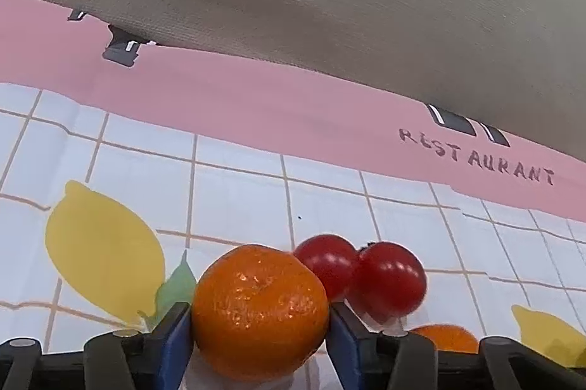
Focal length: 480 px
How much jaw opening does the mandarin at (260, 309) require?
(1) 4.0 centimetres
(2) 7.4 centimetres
1
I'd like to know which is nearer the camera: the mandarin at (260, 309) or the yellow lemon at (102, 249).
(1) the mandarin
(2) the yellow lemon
1
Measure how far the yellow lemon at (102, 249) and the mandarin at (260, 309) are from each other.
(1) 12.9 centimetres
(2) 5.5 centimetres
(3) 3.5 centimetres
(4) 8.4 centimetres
4
